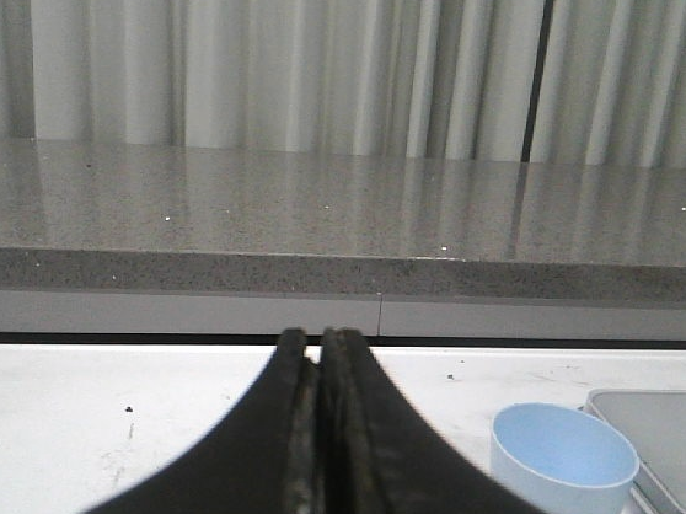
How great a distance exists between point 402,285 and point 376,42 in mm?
567

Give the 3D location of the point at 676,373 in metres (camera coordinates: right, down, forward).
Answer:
(0.324, 0.113, 0.605)

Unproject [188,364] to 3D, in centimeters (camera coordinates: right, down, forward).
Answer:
(-14.2, 9.9, 55.7)

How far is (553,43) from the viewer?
3.477ft

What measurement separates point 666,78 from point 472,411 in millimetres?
891

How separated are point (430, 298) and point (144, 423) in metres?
0.29

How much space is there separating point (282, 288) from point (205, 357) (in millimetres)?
96

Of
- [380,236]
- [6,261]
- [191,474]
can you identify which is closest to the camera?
[191,474]

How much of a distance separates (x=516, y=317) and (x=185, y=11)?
75.8cm

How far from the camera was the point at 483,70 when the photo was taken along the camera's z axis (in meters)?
1.06

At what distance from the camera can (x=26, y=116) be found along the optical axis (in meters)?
1.06

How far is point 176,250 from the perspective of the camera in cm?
56.4

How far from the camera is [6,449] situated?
1.398ft

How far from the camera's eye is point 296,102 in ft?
3.50

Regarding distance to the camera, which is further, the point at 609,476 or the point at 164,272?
the point at 164,272

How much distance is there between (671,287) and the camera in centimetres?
62.2

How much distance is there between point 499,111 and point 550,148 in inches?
5.36

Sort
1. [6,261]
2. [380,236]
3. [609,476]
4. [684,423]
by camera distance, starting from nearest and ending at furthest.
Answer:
[609,476]
[684,423]
[6,261]
[380,236]

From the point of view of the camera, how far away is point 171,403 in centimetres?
49.4

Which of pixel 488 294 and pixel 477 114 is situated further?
pixel 477 114

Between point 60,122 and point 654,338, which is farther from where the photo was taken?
point 60,122

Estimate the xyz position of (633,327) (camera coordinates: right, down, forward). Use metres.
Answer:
(0.305, 0.074, 0.648)

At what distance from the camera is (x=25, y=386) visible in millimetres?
502
